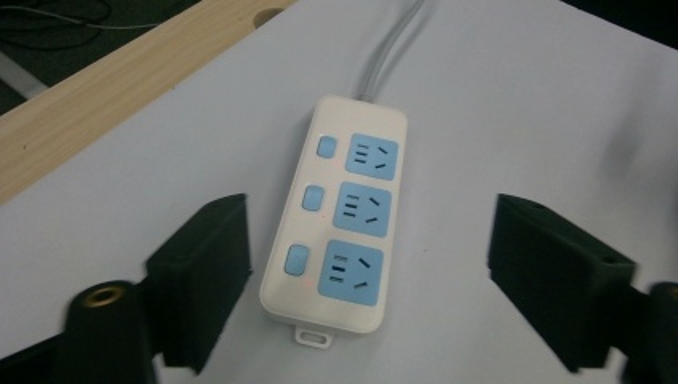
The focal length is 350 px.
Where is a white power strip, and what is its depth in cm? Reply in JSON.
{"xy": [325, 277], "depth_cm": 19.9}
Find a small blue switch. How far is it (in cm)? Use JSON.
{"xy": [298, 253], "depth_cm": 20.5}
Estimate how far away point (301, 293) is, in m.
0.194
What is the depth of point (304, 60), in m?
0.325
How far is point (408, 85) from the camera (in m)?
0.323
